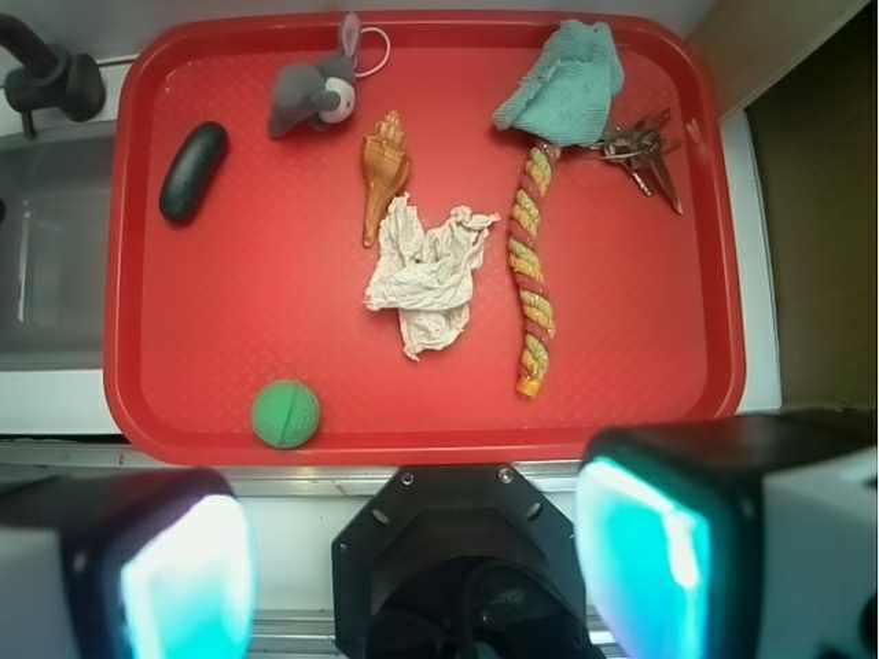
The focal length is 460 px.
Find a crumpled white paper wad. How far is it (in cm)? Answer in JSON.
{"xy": [429, 272], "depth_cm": 29.6}
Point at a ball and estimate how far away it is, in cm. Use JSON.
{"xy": [286, 413], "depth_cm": 27.7}
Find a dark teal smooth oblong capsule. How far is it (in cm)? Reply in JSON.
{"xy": [194, 170], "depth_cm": 30.8}
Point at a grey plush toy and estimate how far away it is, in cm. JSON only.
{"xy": [313, 92], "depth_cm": 29.8}
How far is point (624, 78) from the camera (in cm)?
32.5
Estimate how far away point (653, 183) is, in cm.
32.4
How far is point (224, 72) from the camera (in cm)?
33.0
